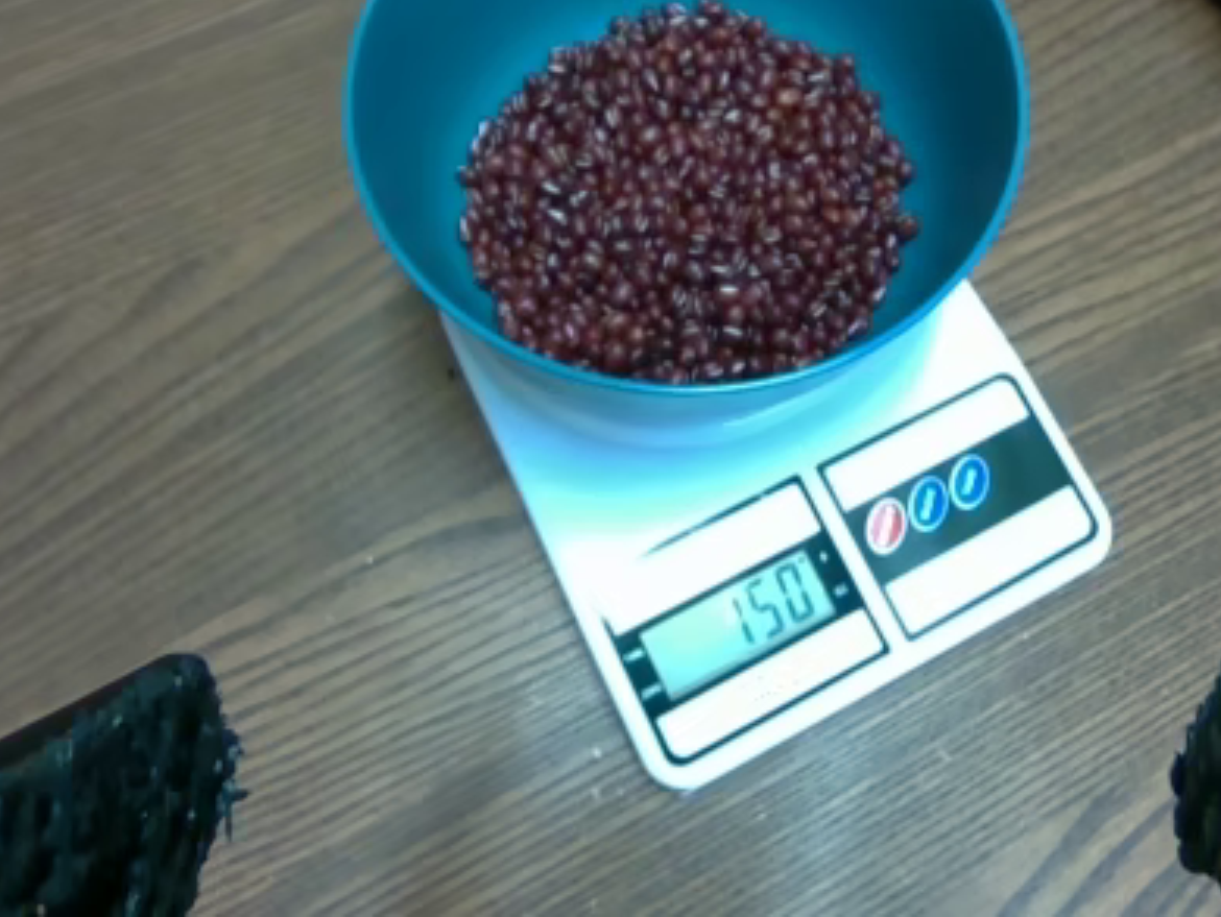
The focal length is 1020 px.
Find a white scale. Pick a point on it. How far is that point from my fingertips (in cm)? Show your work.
Where the fingertips would meet: at (717, 716), depth ≈ 9.5 cm
White scale: at (790, 546), depth ≈ 29.0 cm
Forward = object depth - fingertip depth = 29.0 - 9.5 = 19.5 cm
Right of the fingertips ≈ 1.9 cm
Down from the fingertips ≈ 2.0 cm
Straight-line distance = √(forward² + right² + down²) = √(19.5² + 1.9² + 2.0²) = 19.7 cm
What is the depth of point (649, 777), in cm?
28.2
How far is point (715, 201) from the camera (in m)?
0.292
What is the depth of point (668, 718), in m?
0.274
